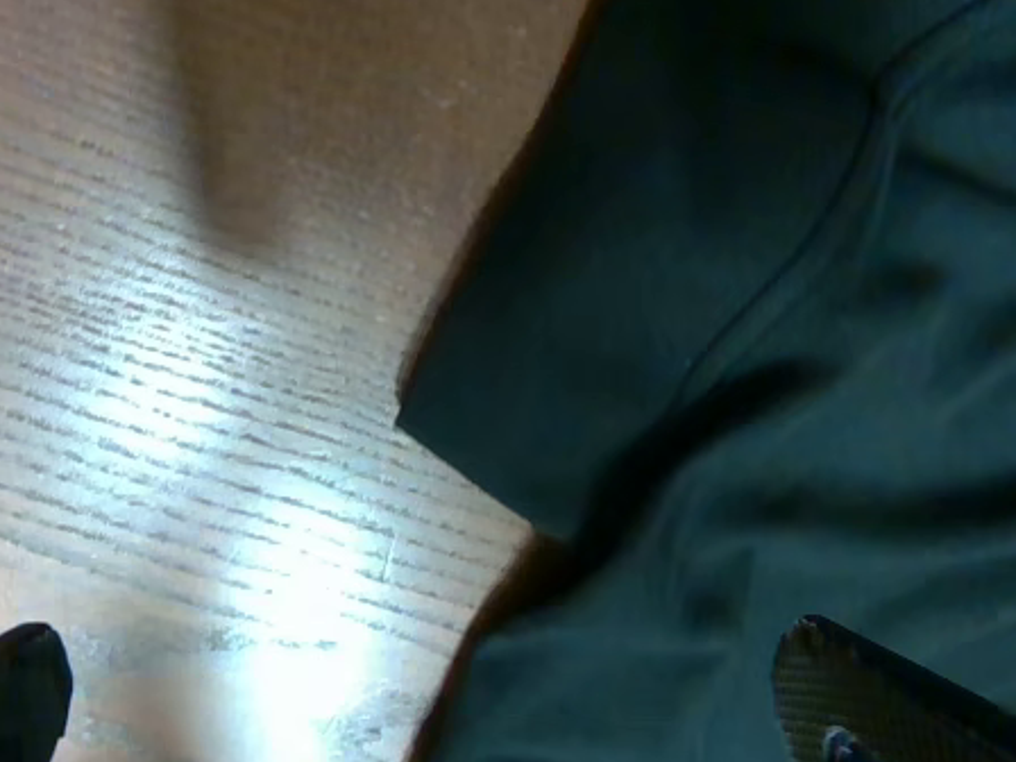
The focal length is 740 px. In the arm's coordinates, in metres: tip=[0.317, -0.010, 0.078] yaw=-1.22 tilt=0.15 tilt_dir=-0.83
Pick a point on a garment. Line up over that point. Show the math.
Garment: at (776, 373)
Going straight down, the gripper lands at: (367, 392)
Offset right in the picture ≈ 0.104 m
Offset up in the picture ≈ 0.002 m
Picture right, in the arm's axes = (cos(yaw), sin(yaw)) = (cos(-1.22), sin(-1.22)) = (0.344, -0.939)
Picture up, in the arm's axes = (-sin(yaw), cos(yaw)) = (0.939, 0.344)
Move = offset right · picture right + offset up · picture up = 0.104 · (0.344, -0.939) + 0.002 · (0.939, 0.344) = (0.038, -0.097) m
Target = tip + move = (0.317, -0.010) + (0.038, -0.097) = (0.355, -0.107) m
Length of the move = √(0.038² + (-0.097)²) = 0.104 m
Already lined up (within 0.02 m)? 0.104 ≥ 0.02, so no
